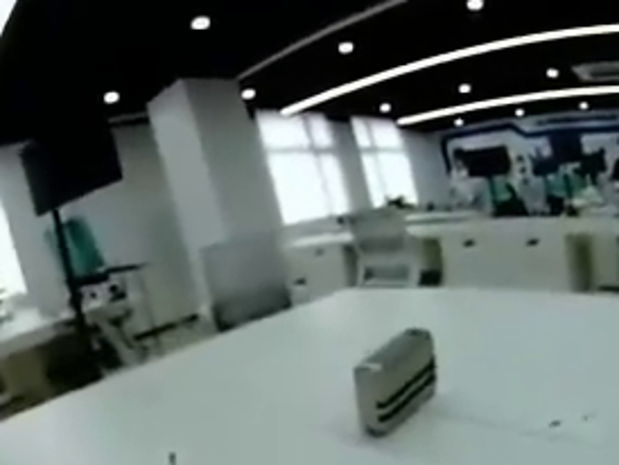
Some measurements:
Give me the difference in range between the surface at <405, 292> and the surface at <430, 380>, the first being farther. roughly 0.60 metres
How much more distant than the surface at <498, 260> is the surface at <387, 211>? roughly 0.48 metres
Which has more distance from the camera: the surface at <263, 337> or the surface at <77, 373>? the surface at <77, 373>
